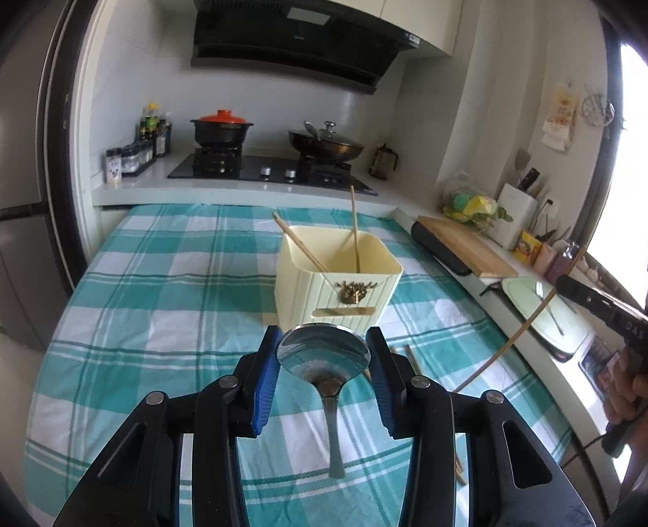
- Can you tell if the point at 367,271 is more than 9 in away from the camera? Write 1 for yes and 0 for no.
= 1
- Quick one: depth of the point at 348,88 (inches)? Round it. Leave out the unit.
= 43
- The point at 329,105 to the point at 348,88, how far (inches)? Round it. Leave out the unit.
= 6
